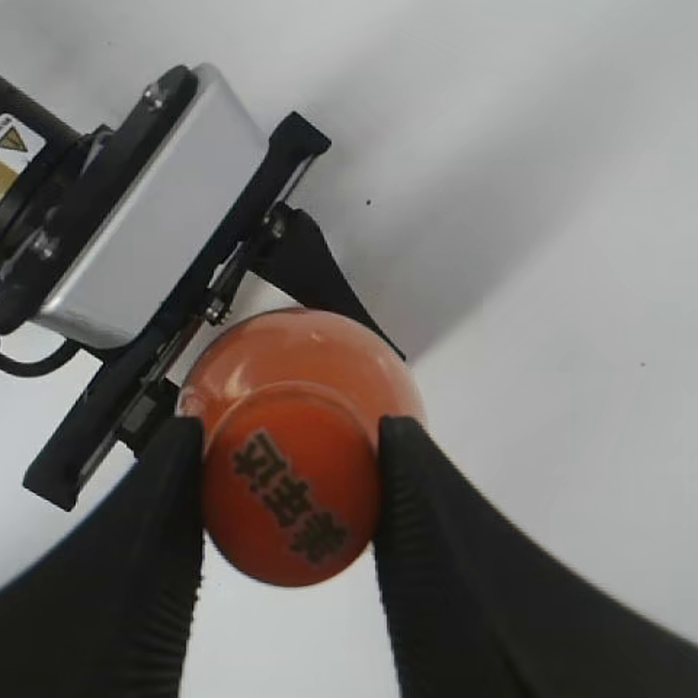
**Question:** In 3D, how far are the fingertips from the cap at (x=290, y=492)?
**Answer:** 1.1 cm

